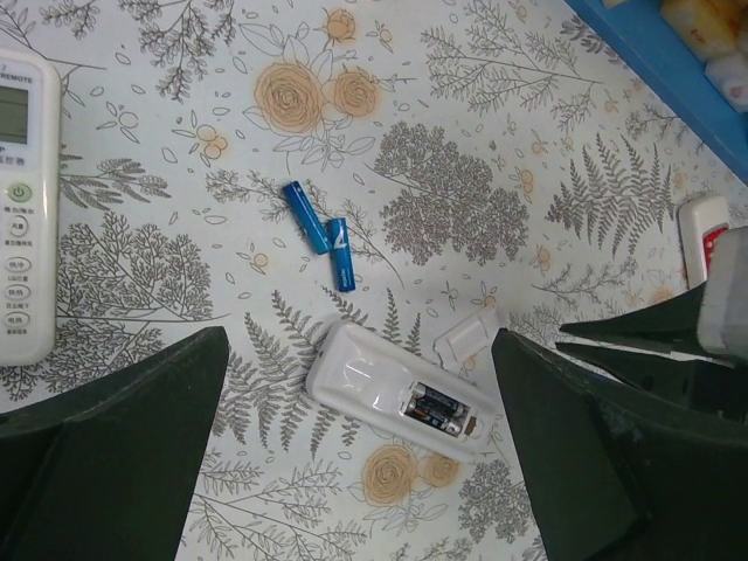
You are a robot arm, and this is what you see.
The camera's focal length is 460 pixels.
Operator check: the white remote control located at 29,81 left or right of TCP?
Measured against the claw, the white remote control located at 29,81 lies left.

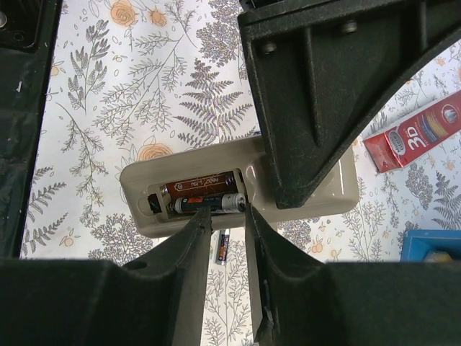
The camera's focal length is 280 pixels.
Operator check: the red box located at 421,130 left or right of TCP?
Measured against the claw, the red box located at 421,130 lies right.

